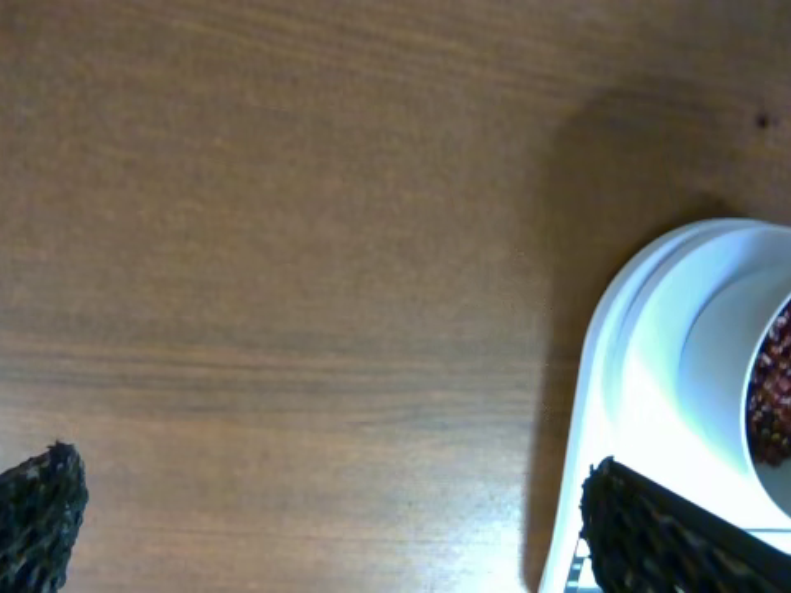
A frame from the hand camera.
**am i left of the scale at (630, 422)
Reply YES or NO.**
YES.

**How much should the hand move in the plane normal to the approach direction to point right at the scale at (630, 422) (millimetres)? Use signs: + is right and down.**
(137, 92)

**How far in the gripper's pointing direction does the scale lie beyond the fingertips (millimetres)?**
131

